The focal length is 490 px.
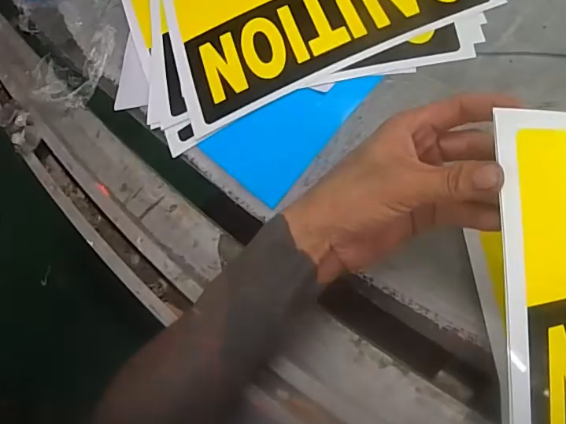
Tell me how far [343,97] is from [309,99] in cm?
3.4

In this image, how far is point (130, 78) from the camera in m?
0.541

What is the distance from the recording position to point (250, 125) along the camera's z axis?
47.8 centimetres

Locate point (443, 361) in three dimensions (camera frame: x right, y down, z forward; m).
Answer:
(0.141, 0.139, 0.411)

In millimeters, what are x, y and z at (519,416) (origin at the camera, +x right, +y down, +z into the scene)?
(142, 134, 261)

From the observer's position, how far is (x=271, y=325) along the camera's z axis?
1.117ft

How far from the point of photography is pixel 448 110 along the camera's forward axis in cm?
30.1

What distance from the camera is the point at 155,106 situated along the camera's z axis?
0.515 m

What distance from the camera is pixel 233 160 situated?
47.6cm

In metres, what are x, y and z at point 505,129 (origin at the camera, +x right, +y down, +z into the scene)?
(0.132, -0.050, 0.265)

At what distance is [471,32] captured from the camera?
1.415 feet

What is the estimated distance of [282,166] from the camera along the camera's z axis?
45.9cm

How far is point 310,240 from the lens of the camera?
31.4cm

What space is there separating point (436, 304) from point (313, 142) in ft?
0.613
